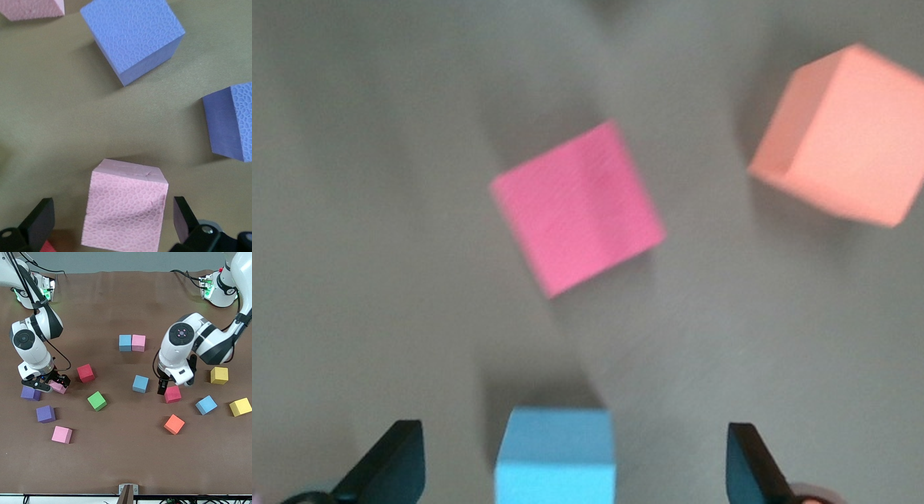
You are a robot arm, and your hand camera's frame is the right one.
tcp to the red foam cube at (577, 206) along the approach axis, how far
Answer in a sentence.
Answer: The along-axis distance from the fingertips to the red foam cube at (577, 206) works out to 7.5 centimeters.
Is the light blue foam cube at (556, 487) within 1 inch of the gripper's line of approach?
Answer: no
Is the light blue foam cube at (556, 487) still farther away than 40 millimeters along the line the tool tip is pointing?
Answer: yes
